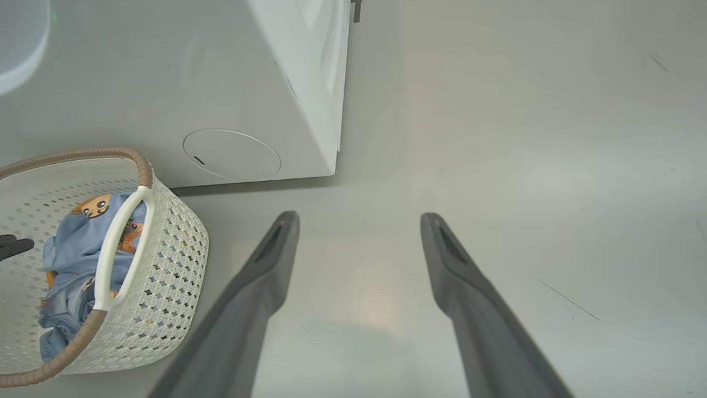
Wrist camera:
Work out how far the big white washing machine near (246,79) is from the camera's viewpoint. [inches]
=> 9.9
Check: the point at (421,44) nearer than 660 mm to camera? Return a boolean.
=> True
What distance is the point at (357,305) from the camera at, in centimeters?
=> 33.7
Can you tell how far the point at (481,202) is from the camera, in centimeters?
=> 36.9
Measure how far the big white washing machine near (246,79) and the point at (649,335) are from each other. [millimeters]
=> 422
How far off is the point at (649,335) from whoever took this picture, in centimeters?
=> 28.0
